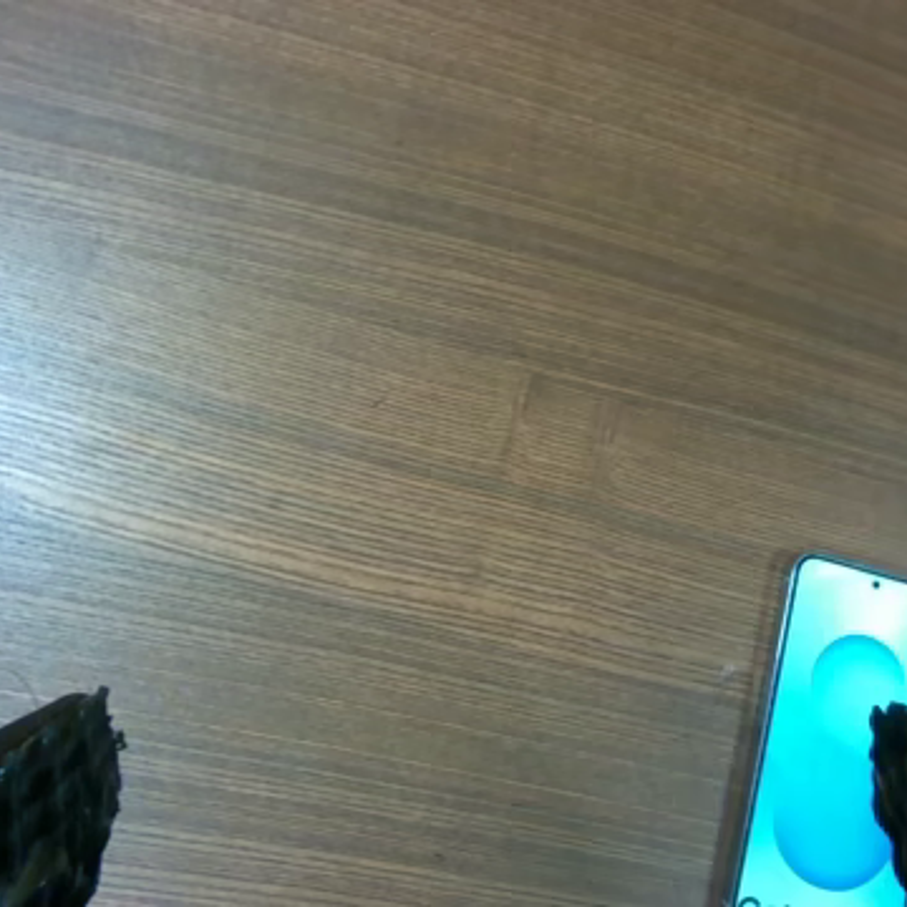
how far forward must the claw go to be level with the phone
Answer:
18.9cm.
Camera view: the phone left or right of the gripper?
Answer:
Right.
